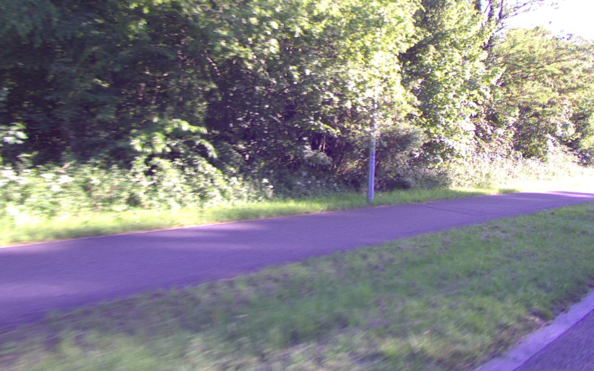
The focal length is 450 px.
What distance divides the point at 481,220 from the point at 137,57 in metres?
8.88

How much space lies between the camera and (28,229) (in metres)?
6.73

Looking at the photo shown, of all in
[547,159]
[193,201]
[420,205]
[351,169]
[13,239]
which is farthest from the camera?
[547,159]

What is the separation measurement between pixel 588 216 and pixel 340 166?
7.24m

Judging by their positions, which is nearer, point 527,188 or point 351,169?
point 351,169

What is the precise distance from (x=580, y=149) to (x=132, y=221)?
38540 millimetres

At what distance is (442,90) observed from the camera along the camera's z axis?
16.5 metres

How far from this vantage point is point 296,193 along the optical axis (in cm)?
1208

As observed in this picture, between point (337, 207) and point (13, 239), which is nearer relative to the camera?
point (13, 239)

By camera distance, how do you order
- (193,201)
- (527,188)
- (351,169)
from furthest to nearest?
(527,188), (351,169), (193,201)

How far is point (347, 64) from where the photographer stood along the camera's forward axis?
1034 cm

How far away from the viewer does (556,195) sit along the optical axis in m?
18.1

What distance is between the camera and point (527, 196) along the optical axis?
55.6ft

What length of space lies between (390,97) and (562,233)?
210 inches

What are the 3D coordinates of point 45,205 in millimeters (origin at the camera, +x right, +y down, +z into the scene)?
(-4513, 351, 7720)

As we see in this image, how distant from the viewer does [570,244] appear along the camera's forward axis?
850 centimetres

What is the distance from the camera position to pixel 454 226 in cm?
986

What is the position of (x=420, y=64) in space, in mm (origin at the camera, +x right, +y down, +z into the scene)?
(4896, -4687, 18136)

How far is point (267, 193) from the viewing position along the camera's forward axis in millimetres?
11259

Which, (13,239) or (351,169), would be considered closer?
(13,239)

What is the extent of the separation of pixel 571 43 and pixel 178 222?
26.0m

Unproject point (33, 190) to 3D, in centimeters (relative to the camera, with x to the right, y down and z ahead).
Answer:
(-463, 8, 753)

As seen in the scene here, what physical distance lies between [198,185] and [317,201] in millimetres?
3255
